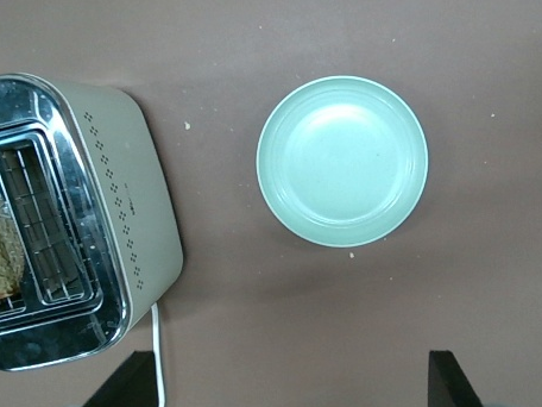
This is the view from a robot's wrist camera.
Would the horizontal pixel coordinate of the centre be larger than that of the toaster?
yes

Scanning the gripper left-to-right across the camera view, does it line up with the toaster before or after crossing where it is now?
before

